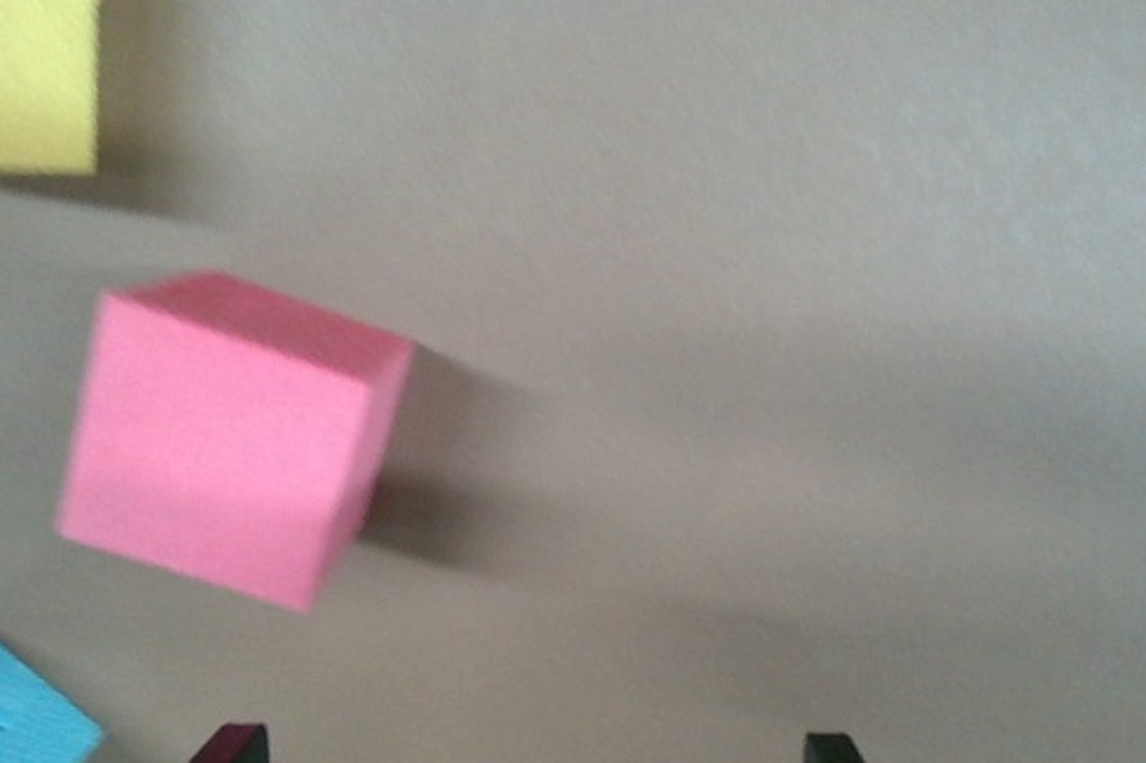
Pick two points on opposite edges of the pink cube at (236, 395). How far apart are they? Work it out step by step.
True size: about 7.5 cm
Edges: (182, 571), (269, 292)
Size in the image = sqrt((269 - 182)^2 + (571 - 292)^2) = 292 px
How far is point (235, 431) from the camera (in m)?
0.203
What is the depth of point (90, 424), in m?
0.202
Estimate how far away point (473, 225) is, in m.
0.247
